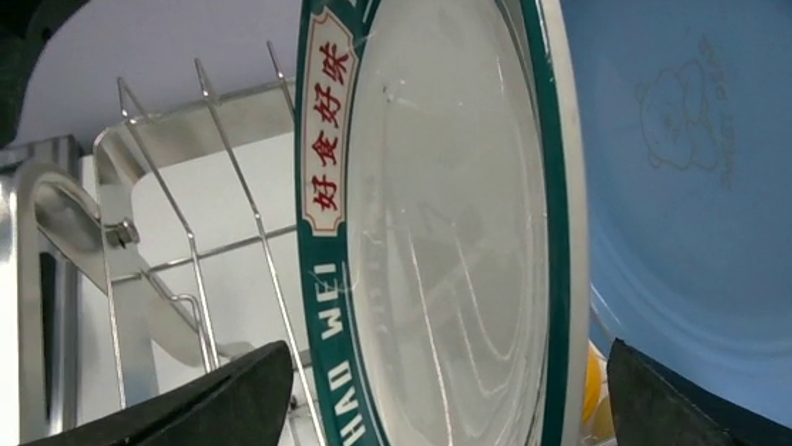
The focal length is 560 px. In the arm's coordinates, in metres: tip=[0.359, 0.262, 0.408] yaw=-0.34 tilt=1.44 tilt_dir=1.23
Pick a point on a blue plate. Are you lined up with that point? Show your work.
Blue plate: pixel (745, 74)
Where the gripper would land if it went straight down: (447, 372)
Error right in the image ≈ 0.079 m
Error up in the image ≈ 0.064 m
Image right, in the arm's axes = (cos(yaw), sin(yaw)) = (cos(-0.34), sin(-0.34)) = (0.943, -0.333)
Image up, in the arm's axes = (-sin(yaw), cos(yaw)) = (0.333, 0.943)
Move = error right · image right + error up · image up = 0.079 · (0.943, -0.333) + 0.064 · (0.333, 0.943) = (0.096, 0.034) m
New position = tip + move = (0.359, 0.262) + (0.096, 0.034) = (0.455, 0.296) m
Length of the move = √(0.096² + 0.034²) = 0.102 m
Lined up (within 0.02 m)? 0.102 ≥ 0.02, so no
